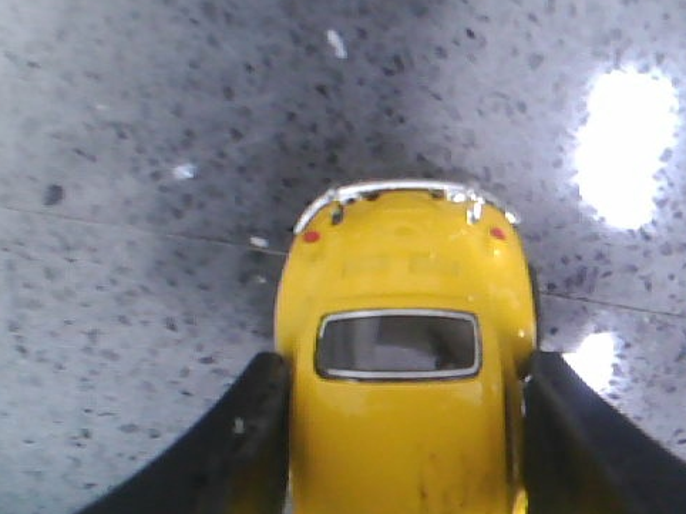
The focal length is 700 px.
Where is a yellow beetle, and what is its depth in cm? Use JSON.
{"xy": [407, 305], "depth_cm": 10.6}
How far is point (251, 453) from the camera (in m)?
0.08
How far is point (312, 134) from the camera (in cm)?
13.3
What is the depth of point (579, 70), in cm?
12.6
